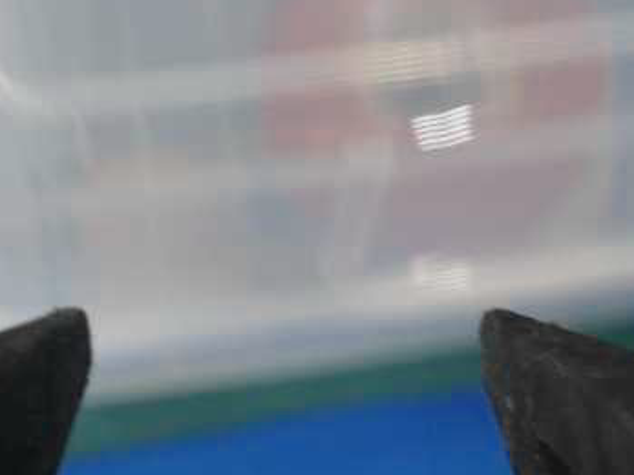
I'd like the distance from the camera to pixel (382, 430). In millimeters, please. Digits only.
308
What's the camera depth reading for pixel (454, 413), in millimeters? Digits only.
311
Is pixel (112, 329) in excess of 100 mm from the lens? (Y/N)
Y
